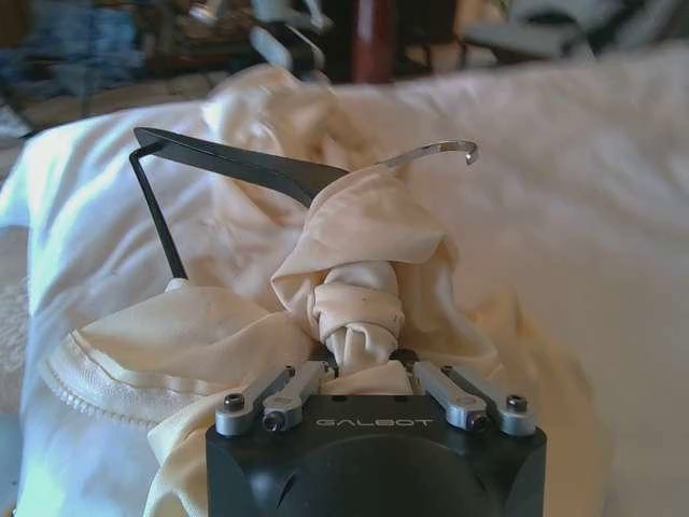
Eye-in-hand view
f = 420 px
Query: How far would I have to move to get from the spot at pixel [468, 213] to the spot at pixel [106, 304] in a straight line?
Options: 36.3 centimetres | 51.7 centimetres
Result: 36.3 centimetres
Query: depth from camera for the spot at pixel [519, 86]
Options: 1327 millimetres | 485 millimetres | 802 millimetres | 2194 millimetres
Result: 802 millimetres
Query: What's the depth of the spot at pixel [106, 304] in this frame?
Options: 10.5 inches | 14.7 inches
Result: 14.7 inches
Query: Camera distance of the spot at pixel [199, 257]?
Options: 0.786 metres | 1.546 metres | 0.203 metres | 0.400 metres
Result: 0.400 metres
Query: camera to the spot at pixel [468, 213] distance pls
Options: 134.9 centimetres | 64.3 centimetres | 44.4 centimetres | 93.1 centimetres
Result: 44.4 centimetres
